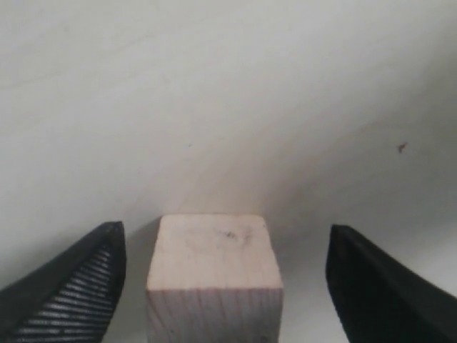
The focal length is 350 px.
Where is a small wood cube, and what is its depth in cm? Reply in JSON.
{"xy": [215, 286], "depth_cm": 9.9}
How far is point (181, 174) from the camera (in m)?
0.130
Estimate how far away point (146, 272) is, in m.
0.144
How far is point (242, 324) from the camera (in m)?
0.103
